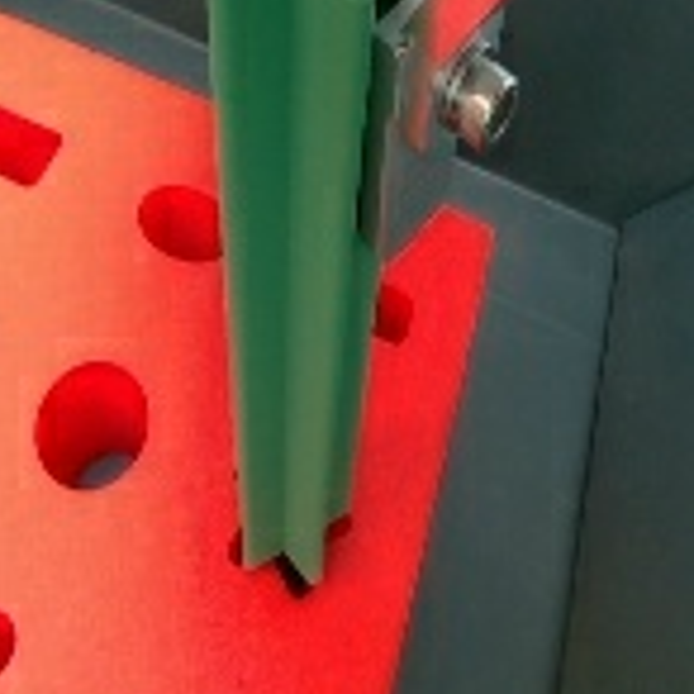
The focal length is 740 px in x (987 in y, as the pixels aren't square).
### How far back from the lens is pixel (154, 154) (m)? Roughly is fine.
about 0.28 m

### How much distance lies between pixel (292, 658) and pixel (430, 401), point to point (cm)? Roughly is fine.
about 8 cm

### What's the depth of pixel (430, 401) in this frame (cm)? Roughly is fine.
about 26 cm

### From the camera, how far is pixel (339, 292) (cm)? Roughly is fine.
about 14 cm

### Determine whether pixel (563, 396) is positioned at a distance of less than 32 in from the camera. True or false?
true

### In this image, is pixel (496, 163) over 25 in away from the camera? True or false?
false

